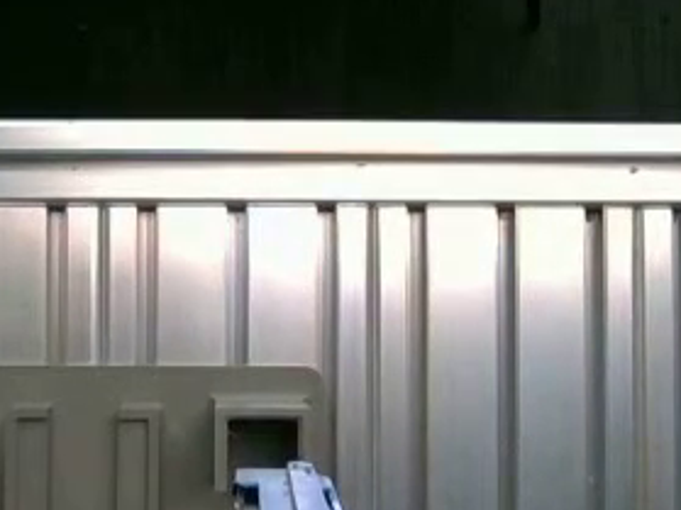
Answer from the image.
**Question:** At what distance from the camera does pixel (28, 64) appear? No need to be exact.
**Answer:** 117 cm.

**Question:** Distance between pixel (499, 345) and pixel (28, 64) please
No need to be exact.
**Answer:** 91 cm.

**Question:** Where along the depth axis is pixel (499, 345), counting from the camera? No need to be exact.
**Answer:** 43 cm.

